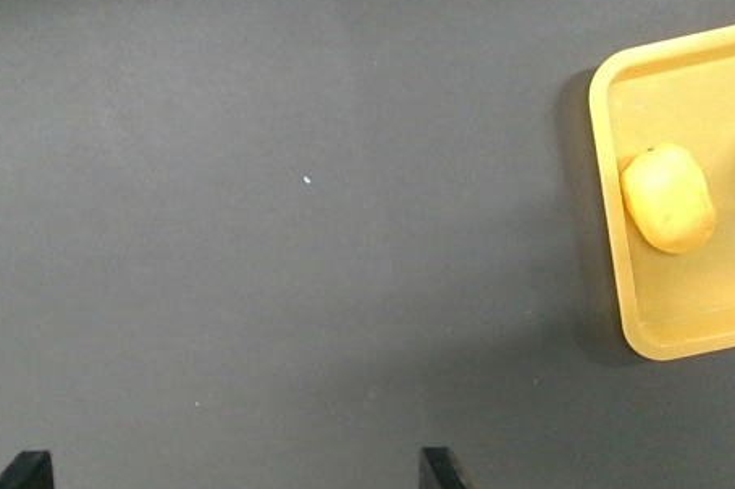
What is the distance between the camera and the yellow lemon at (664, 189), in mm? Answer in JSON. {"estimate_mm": 492}
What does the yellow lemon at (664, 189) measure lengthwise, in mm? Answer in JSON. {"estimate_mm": 87}
